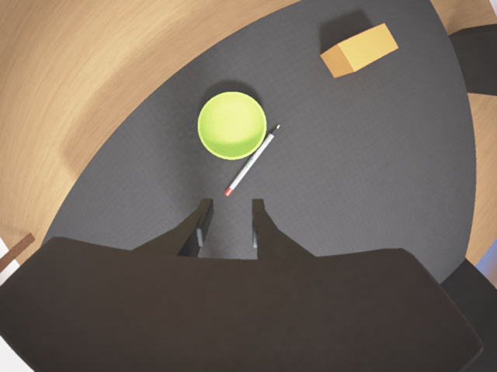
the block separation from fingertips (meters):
0.272
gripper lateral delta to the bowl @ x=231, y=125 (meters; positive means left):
0.017
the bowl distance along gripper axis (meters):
0.209
